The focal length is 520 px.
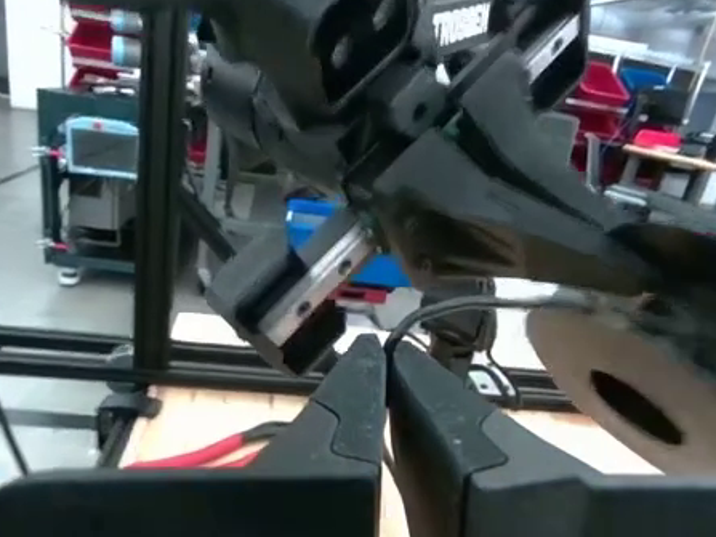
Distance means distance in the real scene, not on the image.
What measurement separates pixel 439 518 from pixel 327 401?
2.2 centimetres

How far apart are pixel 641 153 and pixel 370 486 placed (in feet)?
14.107

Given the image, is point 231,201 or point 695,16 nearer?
point 231,201

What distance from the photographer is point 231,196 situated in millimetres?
3053

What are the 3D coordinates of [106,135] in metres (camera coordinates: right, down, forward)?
(-1.019, -0.538, 2.051)

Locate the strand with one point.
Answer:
(498, 302)

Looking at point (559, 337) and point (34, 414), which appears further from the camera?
point (34, 414)

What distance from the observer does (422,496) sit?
3.01 inches

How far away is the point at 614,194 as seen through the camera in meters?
3.403

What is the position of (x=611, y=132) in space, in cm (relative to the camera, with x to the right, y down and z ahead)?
(202.7, -109.3, 422.6)

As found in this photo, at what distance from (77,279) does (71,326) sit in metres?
0.426

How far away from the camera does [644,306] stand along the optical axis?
14.4cm

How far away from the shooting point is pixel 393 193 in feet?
0.514

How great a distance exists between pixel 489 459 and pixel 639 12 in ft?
19.225

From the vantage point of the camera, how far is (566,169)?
15.9 cm

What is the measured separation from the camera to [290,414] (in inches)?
22.74

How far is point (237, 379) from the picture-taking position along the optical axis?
59.6cm

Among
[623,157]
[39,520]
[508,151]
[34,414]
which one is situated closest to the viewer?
[39,520]
